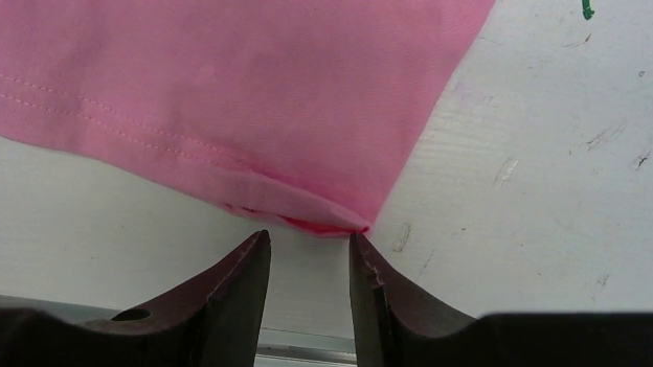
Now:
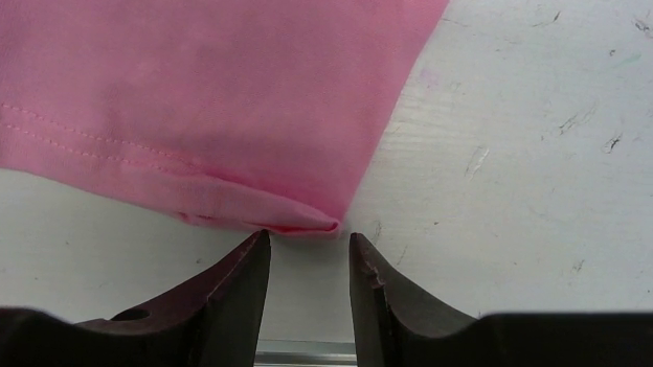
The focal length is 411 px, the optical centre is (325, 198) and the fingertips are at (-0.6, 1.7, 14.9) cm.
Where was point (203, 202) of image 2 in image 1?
[247, 195]
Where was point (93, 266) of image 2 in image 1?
[143, 250]
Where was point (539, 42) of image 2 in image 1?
[570, 61]
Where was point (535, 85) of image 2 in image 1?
[564, 101]
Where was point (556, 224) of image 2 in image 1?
[581, 237]
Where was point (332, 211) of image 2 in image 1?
[364, 213]
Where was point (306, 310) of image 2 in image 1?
[333, 307]
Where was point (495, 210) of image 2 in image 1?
[521, 220]
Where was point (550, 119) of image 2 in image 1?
[579, 135]
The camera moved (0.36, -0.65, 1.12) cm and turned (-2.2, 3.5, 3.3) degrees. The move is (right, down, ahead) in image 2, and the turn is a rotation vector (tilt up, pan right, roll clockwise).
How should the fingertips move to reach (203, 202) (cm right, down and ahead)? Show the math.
Match in image 1: (247, 195)
Lens distortion: small
Corrected for the turn = (247, 195) rotated by (2.2, -3.5, -3.3) degrees = (220, 184)
Shift in y = 184 - 202 = -18 px
Pixels from centre = 184 - 198 = -14 px
Depth = (focal length * move down - pixels from centre * move ahead) / shift = (411 * (-0.65) - (-14) * 1.12) / (-18) = (-267.15 - (-15.68)) / (-18) = -251.47 / (-18) = 14.0 cm
Right of the camera = (x - centre x) * depth / focal length = (203 - 325) * 14.0 / 411 = -4.2 cm
Down from the camera = (y - centre y) * depth / focal length = (202 - 198) * 14.0 / 411 = 0.1 cm
From the fingertips = (right, down, depth) - fingertips = (-4.2, 0.1, 14.0) - (-0.6, 1.7, 14.9) = (-3.6, -1.6, -0.9) cm
Is that point where the fingertips would close? maybe
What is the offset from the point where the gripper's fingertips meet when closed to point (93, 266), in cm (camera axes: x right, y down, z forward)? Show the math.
Match in image 1: (143, 250)
Lens distortion: small
Corrected for the turn = (143, 250) rotated by (2.2, -3.5, -3.3) degrees = (116, 247)
Shift in x = 116 - 93 = 23 px
Pixels from centre = 116 - 325 = -209 px
Depth = (focal length * move right - pixels from centre * move ahead) / shift = (411 * 0.36 - (-209) * 1.12) / 23 = (147.96 - (-234.08)) / 23 = 382.04 / 23 = 16.6 cm
Right of the camera = (x - centre x) * depth / focal length = (93 - 325) * 16.6 / 411 = -9.4 cm
Down from the camera = (y - centre y) * depth / focal length = (266 - 198) * 16.6 / 411 = 2.7 cm
From the fingertips = (right, down, depth) - fingertips = (-9.4, 2.7, 16.6) - (-0.6, 1.7, 14.9) = (-8.8, 1.0, 1.7) cm
Is that point where the fingertips would close? no
